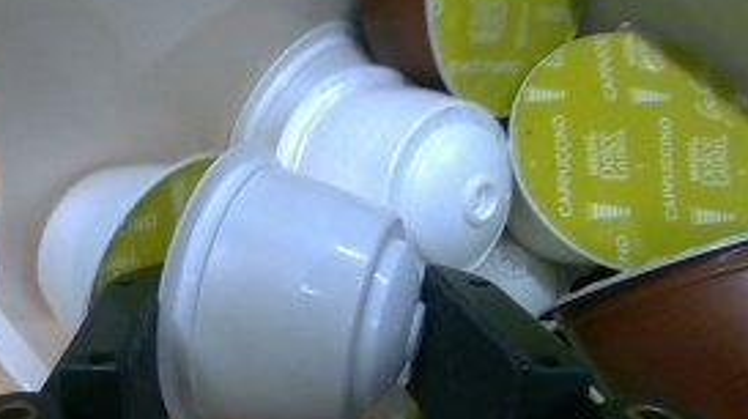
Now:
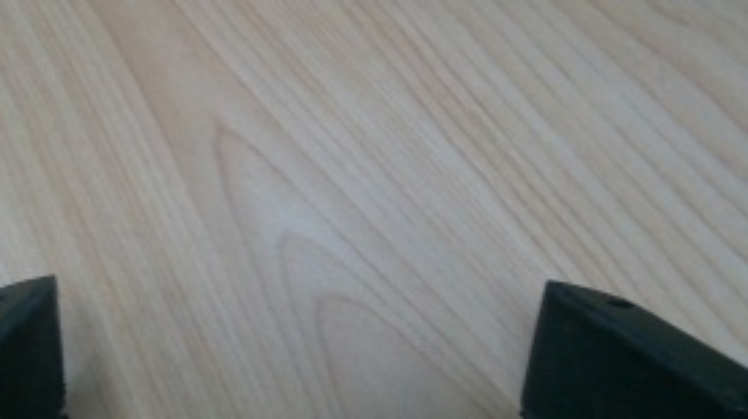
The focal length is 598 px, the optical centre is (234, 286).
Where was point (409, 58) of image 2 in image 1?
out of view
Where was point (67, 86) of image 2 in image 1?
out of view
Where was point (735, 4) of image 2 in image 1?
out of view
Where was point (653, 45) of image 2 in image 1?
out of view
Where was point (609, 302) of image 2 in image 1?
on the gripper
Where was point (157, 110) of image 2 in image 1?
out of view
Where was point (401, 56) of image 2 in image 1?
out of view
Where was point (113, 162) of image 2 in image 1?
out of view
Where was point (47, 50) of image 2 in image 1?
out of view
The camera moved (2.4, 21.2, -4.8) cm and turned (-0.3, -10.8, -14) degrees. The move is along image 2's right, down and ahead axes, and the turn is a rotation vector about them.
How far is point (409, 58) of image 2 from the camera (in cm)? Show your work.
Match in image 1: out of view, so can't triangulate
Depth by eye ≈ 14.8 cm
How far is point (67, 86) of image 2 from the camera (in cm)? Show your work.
Match in image 1: out of view, so can't triangulate
Depth by eye ≈ 14.0 cm
